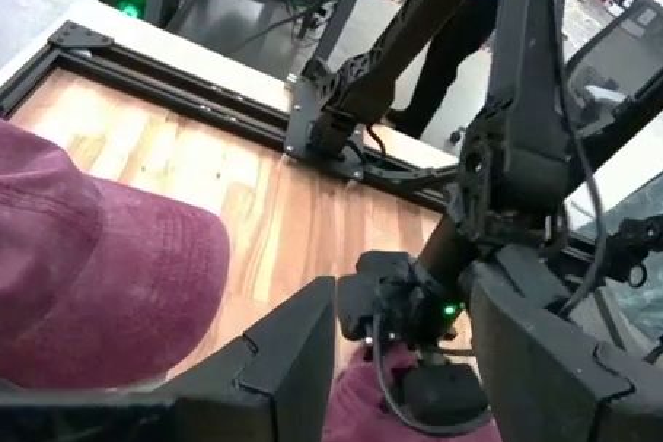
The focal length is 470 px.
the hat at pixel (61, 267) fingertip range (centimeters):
21
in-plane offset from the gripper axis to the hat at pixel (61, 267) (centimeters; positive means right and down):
(-16, 4)
